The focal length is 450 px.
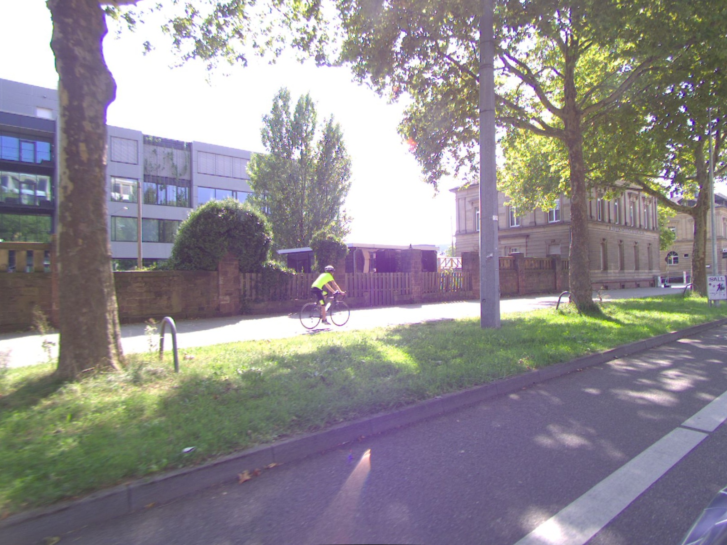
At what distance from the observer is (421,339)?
338 inches

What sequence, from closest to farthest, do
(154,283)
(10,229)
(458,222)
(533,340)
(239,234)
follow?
(533,340)
(154,283)
(239,234)
(458,222)
(10,229)

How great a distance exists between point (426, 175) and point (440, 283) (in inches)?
210

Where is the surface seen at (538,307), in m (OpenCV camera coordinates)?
(6.65, 1.28, 17.08)

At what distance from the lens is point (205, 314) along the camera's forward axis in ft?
49.8

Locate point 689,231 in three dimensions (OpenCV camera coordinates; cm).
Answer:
(4755, -574, 6494)

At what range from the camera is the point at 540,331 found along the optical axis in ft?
31.6

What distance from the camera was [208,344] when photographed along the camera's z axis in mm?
8706

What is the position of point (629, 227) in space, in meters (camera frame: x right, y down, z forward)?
(23.03, -3.74, 38.70)

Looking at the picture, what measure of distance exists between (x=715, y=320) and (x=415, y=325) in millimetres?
7925

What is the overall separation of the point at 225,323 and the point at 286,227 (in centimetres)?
1800

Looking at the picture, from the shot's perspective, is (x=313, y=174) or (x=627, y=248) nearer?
(x=313, y=174)

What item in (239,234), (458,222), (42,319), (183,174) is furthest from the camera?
(183,174)

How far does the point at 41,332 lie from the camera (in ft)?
18.6

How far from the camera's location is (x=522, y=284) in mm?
27582

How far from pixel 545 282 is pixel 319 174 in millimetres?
16627

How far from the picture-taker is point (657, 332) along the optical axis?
9.25 metres

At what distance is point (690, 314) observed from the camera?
12876mm

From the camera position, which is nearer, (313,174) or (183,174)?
(313,174)

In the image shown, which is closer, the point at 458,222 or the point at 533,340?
the point at 533,340

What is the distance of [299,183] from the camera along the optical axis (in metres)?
34.1

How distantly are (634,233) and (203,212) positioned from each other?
1497 inches

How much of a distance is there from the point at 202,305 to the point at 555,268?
23922 millimetres
